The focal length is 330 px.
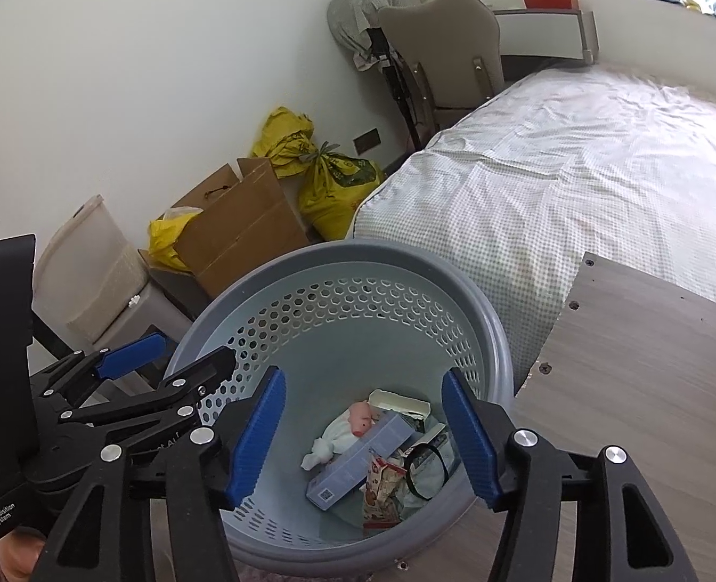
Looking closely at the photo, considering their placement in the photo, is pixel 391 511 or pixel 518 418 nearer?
pixel 518 418

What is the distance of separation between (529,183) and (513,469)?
509mm

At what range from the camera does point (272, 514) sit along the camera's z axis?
22.9 cm

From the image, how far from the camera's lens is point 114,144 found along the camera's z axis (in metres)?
0.809

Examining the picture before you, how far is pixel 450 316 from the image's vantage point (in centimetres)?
24.9

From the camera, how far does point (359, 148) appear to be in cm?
152.5

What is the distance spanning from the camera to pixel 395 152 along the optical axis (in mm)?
1675

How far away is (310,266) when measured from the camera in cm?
30.6

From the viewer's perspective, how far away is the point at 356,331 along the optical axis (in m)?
0.353

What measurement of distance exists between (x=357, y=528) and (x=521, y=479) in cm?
36.5

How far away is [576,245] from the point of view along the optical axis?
341 mm

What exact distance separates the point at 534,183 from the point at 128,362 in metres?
0.563

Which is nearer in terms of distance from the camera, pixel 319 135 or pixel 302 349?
pixel 302 349

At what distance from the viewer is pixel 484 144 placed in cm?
57.7

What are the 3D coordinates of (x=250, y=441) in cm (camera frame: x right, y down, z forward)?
(-3.1, 4.3, 8.3)

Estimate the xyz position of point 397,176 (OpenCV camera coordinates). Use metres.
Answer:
(0.076, -0.225, 0.610)

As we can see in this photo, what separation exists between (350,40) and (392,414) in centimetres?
145.2

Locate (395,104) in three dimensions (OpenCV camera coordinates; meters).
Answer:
(0.191, -0.984, 1.518)

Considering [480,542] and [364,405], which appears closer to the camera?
[480,542]

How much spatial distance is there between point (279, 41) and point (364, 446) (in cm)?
142.2

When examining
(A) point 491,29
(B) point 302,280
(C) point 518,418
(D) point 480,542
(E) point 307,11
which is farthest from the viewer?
(E) point 307,11

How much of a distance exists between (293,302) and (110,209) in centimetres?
102.1

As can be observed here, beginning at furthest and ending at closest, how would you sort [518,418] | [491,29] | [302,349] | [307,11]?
[307,11] → [491,29] → [302,349] → [518,418]
